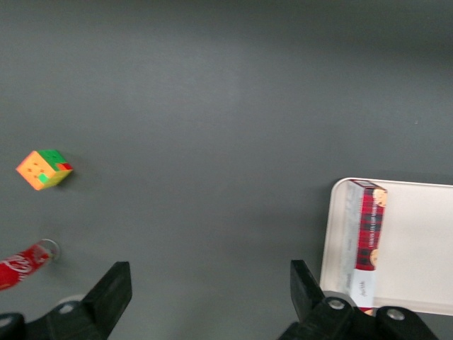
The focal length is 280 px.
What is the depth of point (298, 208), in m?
0.547
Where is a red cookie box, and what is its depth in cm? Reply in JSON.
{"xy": [369, 240], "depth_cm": 46.7}
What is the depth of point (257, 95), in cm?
52.1
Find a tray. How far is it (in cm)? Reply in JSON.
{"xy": [417, 261], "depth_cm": 53.8}
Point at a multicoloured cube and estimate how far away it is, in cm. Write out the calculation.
Location: (43, 168)
Edge pixels: (29, 183), (60, 153)
Apparent span = sqrt((60 - 29)^2 + (183 - 153)^2) = 43 px
Actual span ≈ 8.0 cm
Depth = focal length * actual span / apparent span = 280 * 8.0 / 43 = 52.1 cm
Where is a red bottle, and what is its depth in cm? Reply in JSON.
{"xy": [25, 263], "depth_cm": 53.2}
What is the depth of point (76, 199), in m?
0.577
